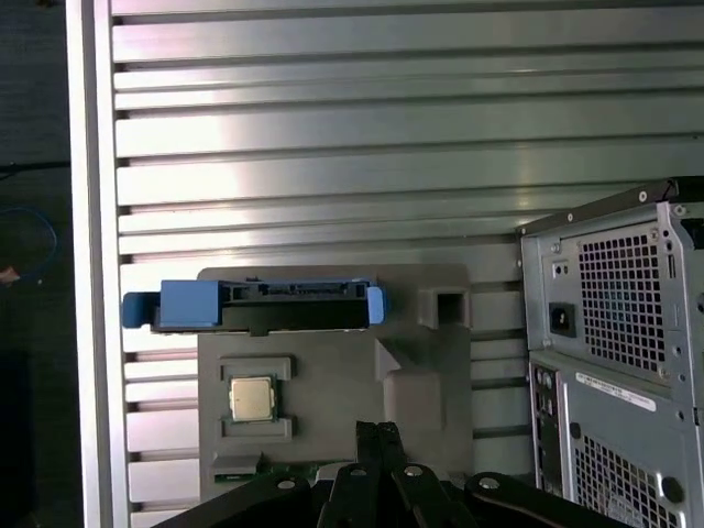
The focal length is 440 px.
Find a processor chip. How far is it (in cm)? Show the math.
Location: (253, 398)
Endpoints: (230, 399), (275, 399)
Apparent size = 275 - 230 = 45 px
Actual size ~ 3.4 cm
Depth = focal length * actual size / apparent size = 440 * 3.4 / 45 = 33.2 cm
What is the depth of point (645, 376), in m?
0.23
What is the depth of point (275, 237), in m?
0.35
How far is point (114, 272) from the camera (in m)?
0.35
